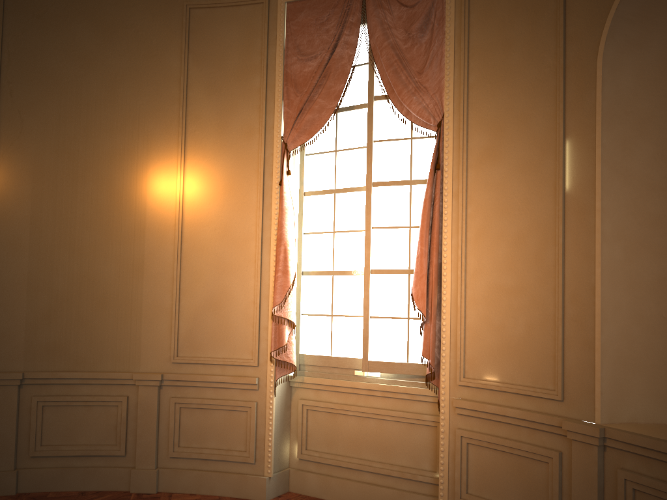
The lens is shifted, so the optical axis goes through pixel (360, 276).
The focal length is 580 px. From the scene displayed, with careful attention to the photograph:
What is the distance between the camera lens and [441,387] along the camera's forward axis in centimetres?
360

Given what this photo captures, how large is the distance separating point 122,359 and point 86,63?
2315 millimetres

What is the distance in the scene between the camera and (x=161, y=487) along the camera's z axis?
4.34m

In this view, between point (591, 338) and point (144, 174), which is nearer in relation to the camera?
point (591, 338)

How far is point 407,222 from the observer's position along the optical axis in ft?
13.2

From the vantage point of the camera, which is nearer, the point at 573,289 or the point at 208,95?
the point at 573,289

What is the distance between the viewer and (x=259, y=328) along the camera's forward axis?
14.1 feet

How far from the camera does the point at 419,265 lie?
3648mm

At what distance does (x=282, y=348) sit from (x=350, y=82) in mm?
2060

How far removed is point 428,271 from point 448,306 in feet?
0.84

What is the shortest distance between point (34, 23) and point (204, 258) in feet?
7.32

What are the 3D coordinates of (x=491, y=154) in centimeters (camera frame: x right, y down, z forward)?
(78, -73, 343)

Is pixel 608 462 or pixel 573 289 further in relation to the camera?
pixel 573 289

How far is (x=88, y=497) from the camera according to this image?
419cm

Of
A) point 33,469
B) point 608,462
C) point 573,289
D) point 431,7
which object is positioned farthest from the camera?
point 33,469

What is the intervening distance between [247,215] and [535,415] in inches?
99.1

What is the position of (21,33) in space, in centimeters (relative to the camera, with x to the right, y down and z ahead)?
(-258, -186, 441)

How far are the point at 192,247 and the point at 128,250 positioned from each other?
1.63 ft

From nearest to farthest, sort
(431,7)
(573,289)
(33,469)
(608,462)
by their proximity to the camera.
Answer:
(608,462) < (573,289) < (431,7) < (33,469)

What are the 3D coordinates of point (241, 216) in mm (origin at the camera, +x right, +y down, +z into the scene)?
(-904, -458, 4393)

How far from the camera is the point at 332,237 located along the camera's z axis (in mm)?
4380

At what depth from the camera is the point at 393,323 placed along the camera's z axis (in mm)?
4003

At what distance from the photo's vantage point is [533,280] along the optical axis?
10.4 ft
